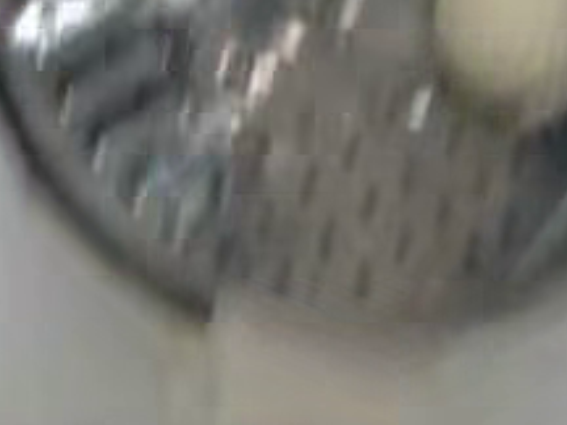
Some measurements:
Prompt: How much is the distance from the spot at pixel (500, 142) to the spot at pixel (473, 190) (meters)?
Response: about 0.027 m

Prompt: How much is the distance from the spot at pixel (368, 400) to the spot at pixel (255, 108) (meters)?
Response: about 0.216 m

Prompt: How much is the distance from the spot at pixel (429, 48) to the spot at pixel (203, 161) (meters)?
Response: about 0.115 m

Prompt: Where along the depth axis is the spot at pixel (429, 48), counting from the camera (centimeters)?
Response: about 39.4 cm

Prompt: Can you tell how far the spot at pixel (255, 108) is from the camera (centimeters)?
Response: about 36.9 cm

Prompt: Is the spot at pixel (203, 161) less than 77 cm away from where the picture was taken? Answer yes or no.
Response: yes

